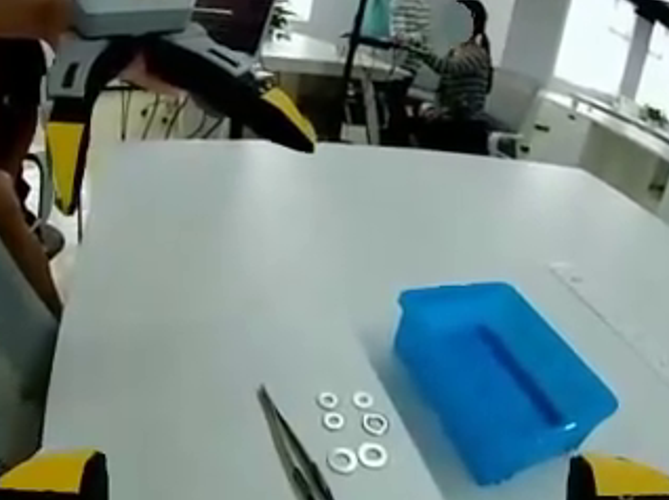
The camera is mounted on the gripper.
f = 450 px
* **farther from viewpoint the surface at (x=581, y=148) vs the surface at (x=465, y=480):** The surface at (x=581, y=148).
* **spatial distance the washers located at (x=377, y=423) to the surface at (x=478, y=314):** 6.2 inches.
* **the washers located at (x=377, y=423) observed depth:** 11.8 inches.
* **range the surface at (x=465, y=480) to the surface at (x=320, y=425):** 4.3 inches.
* **nearer to lens (the surface at (x=325, y=200) / the surface at (x=320, y=425)):** The surface at (x=320, y=425).
